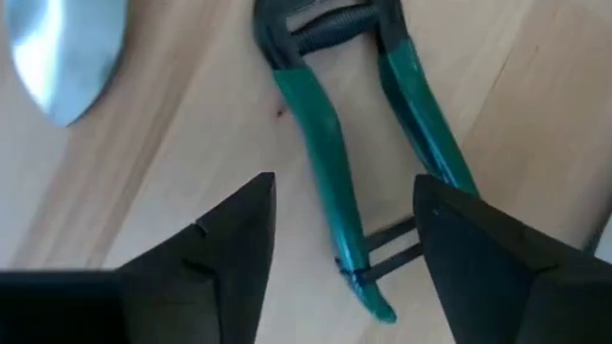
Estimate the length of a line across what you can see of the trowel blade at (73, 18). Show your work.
Physical span ≈ 3.1 cm
Endpoints: (6, 17), (126, 19)
Span in the image = √((126 - 6)² + (19 - 17)²) = 120 px
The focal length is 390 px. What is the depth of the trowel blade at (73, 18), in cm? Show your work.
Distance = focal length · physical span / span in the image = 390 · 3.1 / 120 = 10.1 cm
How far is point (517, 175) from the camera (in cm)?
14.6
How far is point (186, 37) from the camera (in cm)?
11.7
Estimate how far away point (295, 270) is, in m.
0.133
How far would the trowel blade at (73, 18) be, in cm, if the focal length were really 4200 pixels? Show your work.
Distance = focal length · physical span / span in the image = 4200 · 3.1 / 120 = 108.5 cm
